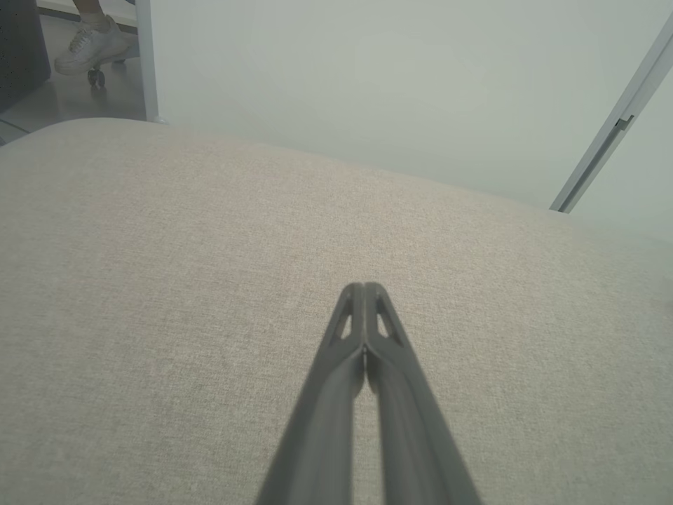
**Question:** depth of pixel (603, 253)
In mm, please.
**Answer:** 412 millimetres

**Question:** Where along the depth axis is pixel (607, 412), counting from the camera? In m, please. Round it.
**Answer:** 0.23 metres

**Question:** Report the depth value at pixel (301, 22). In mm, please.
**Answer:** 661 millimetres

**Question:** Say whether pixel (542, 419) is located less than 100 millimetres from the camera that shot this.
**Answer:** no

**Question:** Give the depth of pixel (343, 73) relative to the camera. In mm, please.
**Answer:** 707 millimetres

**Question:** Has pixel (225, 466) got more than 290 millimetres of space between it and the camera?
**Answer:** no

